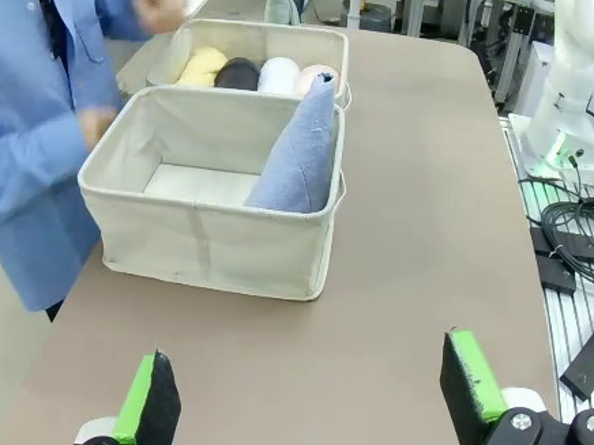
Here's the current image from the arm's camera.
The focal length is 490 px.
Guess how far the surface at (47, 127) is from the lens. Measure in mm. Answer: around 553 mm
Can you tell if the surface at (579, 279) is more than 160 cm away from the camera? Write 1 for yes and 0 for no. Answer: 0
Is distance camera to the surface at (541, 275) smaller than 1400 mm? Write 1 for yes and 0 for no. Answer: 1
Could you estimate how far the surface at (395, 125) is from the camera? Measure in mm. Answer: around 843 mm
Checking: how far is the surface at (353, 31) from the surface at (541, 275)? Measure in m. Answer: around 0.698 m
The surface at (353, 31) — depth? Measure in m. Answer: around 1.118 m
